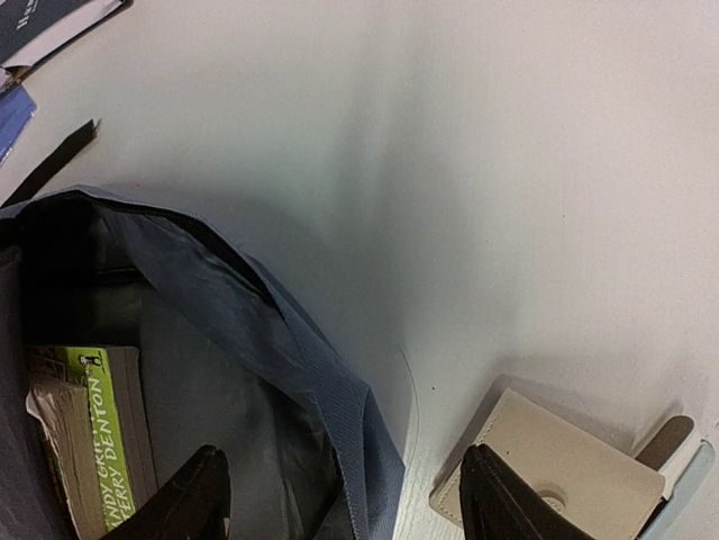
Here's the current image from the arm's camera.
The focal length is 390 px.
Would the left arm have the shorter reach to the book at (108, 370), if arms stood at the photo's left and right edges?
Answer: yes
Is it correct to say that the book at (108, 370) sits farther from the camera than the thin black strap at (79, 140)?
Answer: no
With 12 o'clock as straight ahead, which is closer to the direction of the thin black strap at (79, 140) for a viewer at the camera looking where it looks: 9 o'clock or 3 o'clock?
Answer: 9 o'clock
